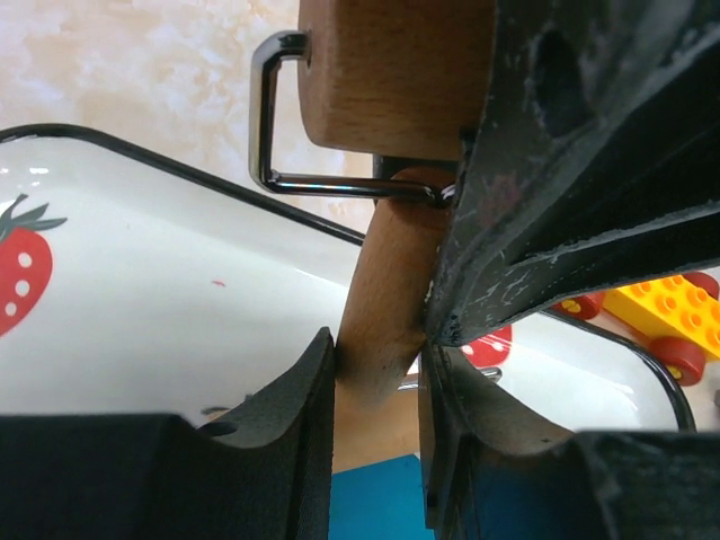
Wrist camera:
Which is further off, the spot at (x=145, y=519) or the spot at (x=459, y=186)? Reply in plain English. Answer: The spot at (x=459, y=186) lies farther out.
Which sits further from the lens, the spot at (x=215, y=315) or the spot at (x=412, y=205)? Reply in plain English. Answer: Looks like the spot at (x=215, y=315).
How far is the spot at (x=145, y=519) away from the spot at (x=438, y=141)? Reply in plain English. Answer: approx 0.057 m
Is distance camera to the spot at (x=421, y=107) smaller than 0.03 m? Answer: No.
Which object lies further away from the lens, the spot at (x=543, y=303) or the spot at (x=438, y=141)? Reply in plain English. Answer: It would be the spot at (x=543, y=303).
